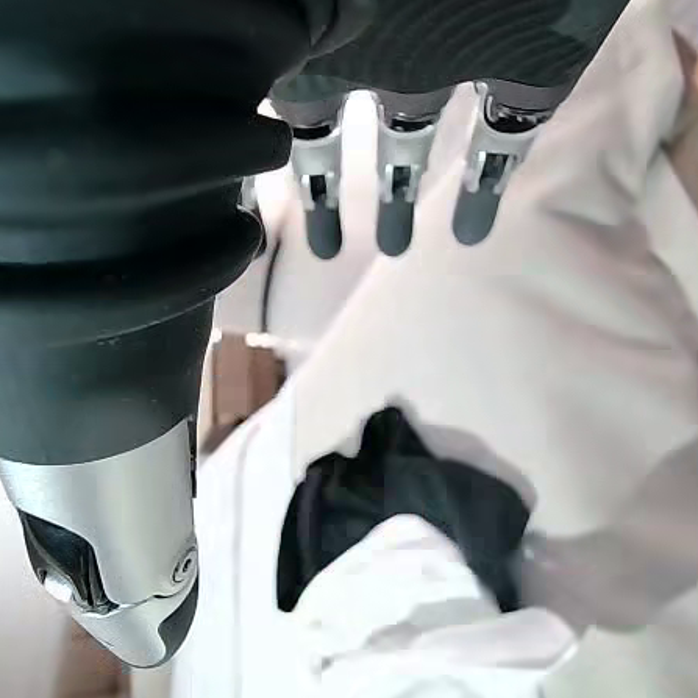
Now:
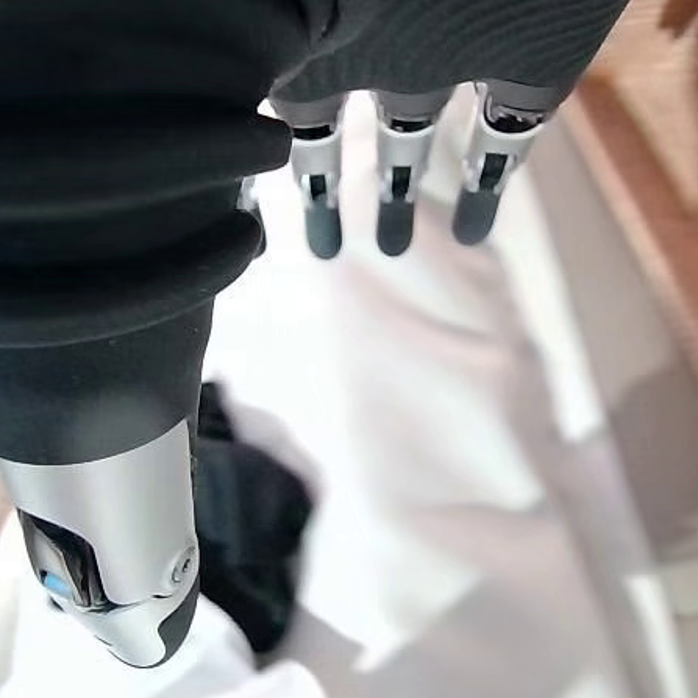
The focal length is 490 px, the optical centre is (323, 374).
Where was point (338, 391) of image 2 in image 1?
[529, 405]
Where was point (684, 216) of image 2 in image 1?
out of view
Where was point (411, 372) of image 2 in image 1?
[602, 384]
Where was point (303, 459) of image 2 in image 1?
[507, 468]
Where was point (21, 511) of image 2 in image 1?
on the gripper
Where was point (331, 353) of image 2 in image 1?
[516, 372]
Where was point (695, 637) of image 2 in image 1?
out of view
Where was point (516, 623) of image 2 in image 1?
out of view
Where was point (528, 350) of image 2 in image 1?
out of view
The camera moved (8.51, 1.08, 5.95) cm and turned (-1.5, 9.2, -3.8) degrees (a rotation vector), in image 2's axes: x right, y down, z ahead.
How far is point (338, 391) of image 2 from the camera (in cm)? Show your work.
Match in image 1: (529, 405)
Lens distortion: small
Corrected for the turn = (529, 405) rotated by (1.5, -9.2, 3.8) degrees = (439, 401)
Shift in x = 439 - 338 = 101 px
Pixels from centre = 439 - 323 = 116 px
Depth = (focal length × move right - pixels from centre × move ahead) / shift = (490 × 8.51 - 116 × 5.95) / 101 = (4169.9 - 690.2) / 101 = 3479.7 / 101 = 34.5 cm
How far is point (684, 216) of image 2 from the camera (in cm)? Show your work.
Match in image 1: out of view, so can't triangulate
Depth ≈ 37.8 cm
